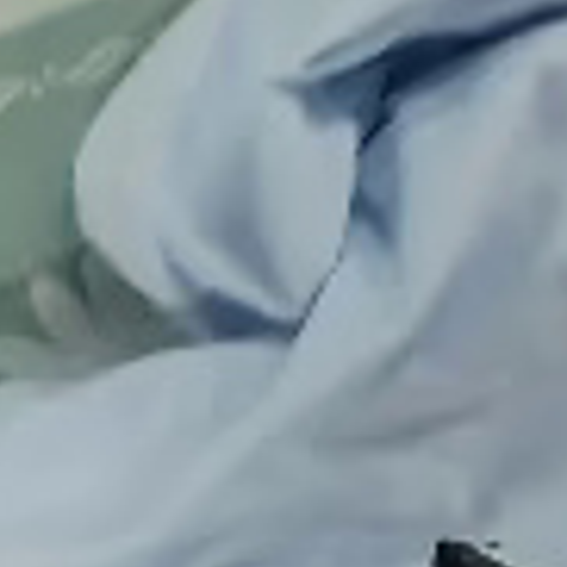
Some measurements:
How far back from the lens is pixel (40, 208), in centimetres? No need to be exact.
The distance from the camera to pixel (40, 208) is 43 cm.
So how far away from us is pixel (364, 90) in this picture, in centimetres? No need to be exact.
The distance between the lens and pixel (364, 90) is 44 cm.
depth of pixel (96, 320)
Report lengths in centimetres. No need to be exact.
The distance from the camera to pixel (96, 320) comes out to 43 cm.
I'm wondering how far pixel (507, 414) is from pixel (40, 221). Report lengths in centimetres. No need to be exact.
The estimated distance from pixel (507, 414) to pixel (40, 221) is 15 cm.
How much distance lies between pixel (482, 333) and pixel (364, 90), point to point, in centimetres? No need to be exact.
The estimated distance from pixel (364, 90) to pixel (482, 333) is 8 cm.
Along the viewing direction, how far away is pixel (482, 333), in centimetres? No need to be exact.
From where the picture was taken, pixel (482, 333) is about 44 cm away.
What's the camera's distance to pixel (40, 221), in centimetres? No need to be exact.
From the viewpoint of this photo, pixel (40, 221) is 43 cm away.
